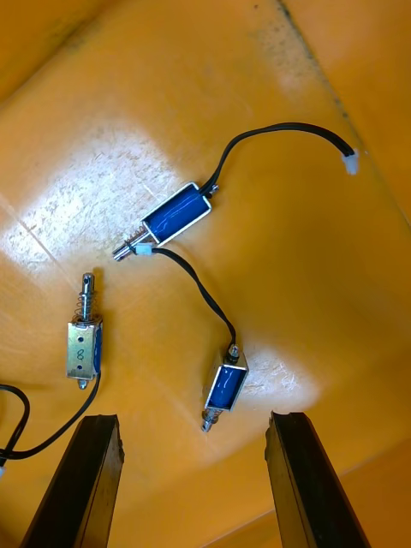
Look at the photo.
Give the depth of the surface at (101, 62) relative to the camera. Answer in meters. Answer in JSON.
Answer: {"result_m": 0.145}
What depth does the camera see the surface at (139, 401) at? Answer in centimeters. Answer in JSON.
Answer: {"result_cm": 18.8}
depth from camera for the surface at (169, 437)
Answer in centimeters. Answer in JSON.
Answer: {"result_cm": 19.4}
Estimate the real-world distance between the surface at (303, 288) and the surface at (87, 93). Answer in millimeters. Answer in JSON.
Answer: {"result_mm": 136}
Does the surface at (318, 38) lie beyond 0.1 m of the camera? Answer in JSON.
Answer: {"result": true}
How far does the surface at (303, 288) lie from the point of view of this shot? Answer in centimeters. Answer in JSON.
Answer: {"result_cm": 16.9}
